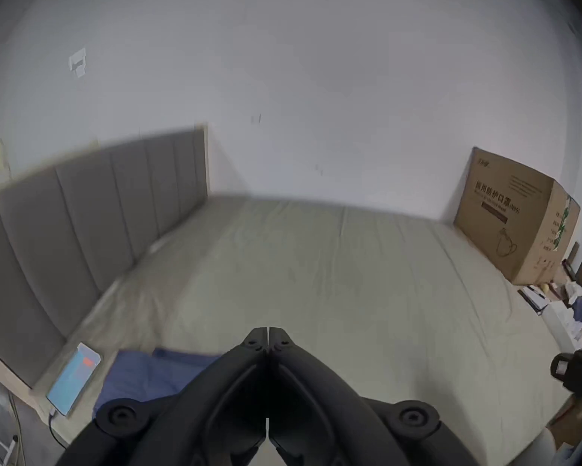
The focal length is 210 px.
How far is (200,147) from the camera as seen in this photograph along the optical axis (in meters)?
0.889

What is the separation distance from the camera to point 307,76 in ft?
2.705

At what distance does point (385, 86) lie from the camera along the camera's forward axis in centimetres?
81.5

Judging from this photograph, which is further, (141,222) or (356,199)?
(356,199)

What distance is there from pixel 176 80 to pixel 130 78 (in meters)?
0.344

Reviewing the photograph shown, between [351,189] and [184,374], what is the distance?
105.3 centimetres

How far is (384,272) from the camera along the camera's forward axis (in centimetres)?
61.3

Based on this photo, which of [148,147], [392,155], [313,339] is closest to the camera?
[313,339]

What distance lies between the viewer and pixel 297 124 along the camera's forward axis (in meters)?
0.939

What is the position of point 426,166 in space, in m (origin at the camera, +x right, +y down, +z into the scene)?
(0.742, -0.361, 0.988)

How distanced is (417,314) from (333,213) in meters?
0.609

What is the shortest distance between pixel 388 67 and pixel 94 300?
1.424 m

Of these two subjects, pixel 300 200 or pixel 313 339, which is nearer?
pixel 313 339

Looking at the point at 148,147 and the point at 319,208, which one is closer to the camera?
the point at 148,147

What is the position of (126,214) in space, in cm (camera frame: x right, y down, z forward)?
(-44.8, -5.3, 46.6)

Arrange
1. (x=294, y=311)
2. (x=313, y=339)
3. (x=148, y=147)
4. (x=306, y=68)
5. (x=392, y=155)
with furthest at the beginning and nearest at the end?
(x=392, y=155) → (x=306, y=68) → (x=148, y=147) → (x=294, y=311) → (x=313, y=339)

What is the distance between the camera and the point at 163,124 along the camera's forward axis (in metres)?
0.927

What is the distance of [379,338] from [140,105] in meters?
1.476

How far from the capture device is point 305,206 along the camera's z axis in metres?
1.018

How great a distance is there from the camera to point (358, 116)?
90.4cm

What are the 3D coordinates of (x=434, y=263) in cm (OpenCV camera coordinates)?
(53.8, 10.7, 68.0)

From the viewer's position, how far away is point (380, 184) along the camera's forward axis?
1.056 m

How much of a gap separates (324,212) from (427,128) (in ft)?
2.407
